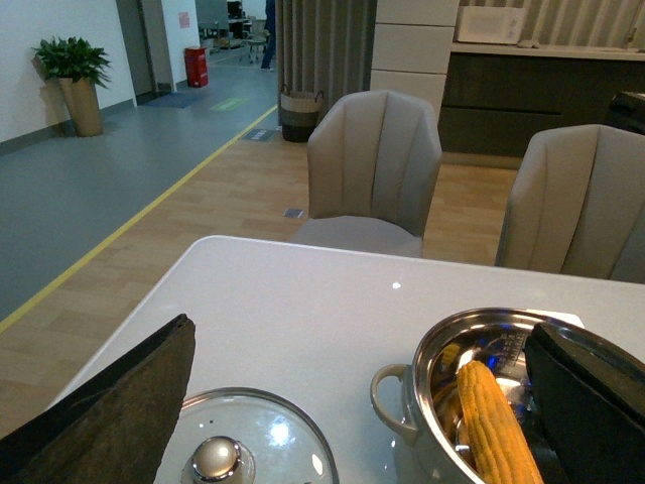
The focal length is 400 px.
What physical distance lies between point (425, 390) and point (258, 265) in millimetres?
485

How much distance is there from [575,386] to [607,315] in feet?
2.414

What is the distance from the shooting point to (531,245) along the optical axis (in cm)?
115.3

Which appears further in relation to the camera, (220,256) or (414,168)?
(414,168)

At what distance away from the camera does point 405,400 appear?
0.366 meters

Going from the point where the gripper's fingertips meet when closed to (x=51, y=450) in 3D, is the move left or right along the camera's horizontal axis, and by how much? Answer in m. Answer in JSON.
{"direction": "left", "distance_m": 0.048}

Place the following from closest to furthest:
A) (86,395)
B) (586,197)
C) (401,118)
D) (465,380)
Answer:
(86,395), (465,380), (586,197), (401,118)

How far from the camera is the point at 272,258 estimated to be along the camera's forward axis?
0.801m

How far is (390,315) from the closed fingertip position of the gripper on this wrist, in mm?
576

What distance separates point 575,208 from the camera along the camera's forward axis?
113.2cm

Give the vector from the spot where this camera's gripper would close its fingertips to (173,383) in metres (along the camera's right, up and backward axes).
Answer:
(-0.041, -0.008, 0.014)

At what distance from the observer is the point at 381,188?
1478mm

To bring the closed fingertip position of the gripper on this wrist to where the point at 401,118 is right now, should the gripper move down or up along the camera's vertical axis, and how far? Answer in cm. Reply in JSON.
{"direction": "up", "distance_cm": 44.7}

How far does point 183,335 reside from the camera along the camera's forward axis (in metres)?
0.093

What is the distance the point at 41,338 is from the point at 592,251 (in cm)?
205.8

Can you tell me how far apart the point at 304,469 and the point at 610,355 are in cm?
32.8

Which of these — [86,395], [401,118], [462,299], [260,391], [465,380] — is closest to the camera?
[86,395]

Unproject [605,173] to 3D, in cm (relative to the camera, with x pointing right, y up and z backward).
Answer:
(76.2, 20.0, -107.2)

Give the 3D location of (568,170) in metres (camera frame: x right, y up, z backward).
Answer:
(0.669, 0.209, -1.081)

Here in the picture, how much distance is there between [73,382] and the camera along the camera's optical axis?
0.519 meters

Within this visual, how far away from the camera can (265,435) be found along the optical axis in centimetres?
45.7

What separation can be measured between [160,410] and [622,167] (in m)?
1.290

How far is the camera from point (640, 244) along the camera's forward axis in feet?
3.578

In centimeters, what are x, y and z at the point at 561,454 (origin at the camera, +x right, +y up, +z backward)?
(5.4, -4.6, -8.9)

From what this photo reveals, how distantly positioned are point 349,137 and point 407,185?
0.265 meters

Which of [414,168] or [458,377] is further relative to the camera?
[414,168]

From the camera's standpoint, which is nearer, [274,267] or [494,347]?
[494,347]
